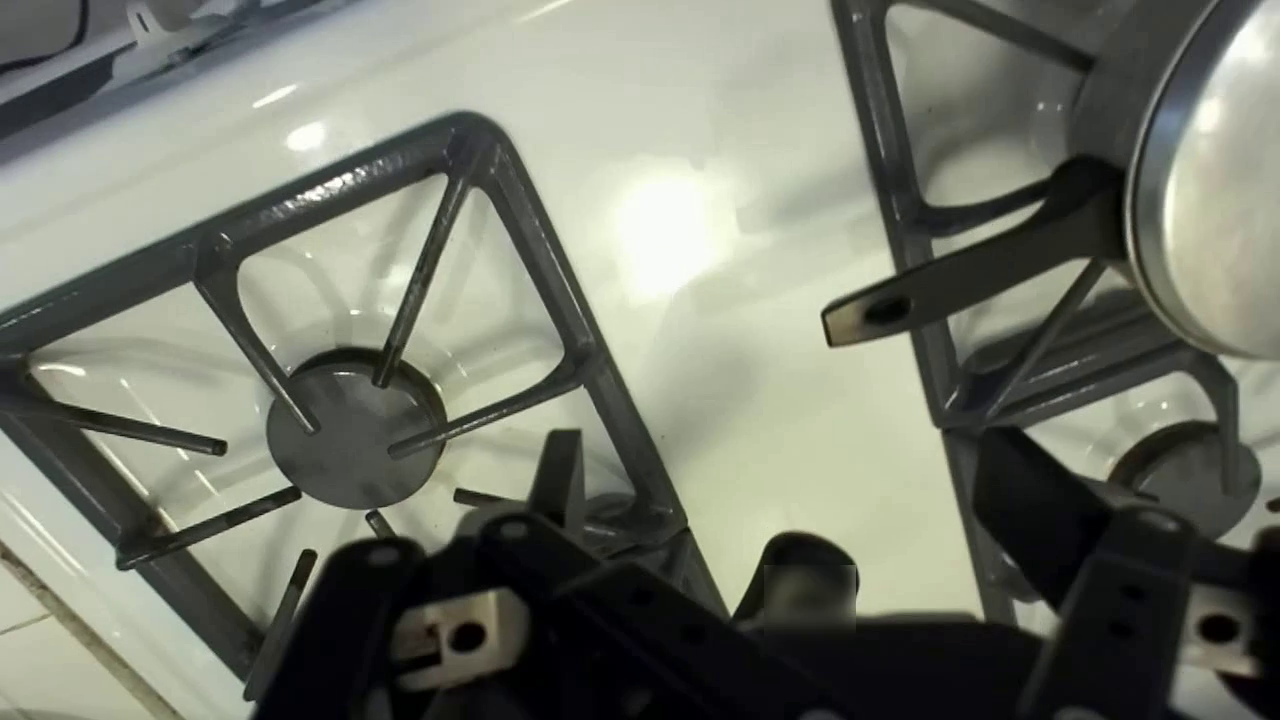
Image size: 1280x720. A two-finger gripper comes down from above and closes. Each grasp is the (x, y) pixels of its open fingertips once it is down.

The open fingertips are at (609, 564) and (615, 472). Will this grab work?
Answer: Yes

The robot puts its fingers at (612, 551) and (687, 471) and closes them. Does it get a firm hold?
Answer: Yes

